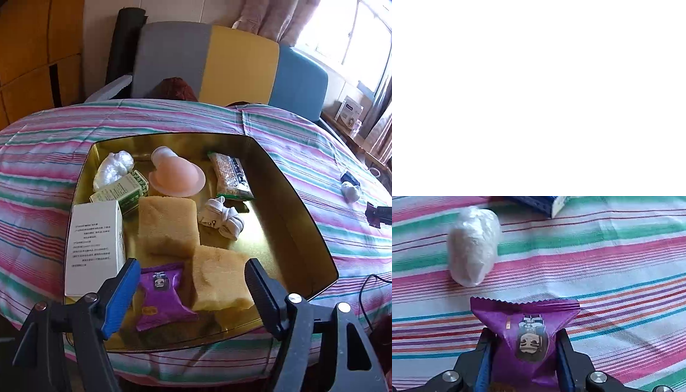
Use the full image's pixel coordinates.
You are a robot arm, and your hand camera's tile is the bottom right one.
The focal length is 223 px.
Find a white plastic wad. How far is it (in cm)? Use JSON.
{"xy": [472, 244], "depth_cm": 14.9}
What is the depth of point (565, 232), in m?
0.192
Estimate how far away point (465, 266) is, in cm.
15.2
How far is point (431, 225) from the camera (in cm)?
20.2
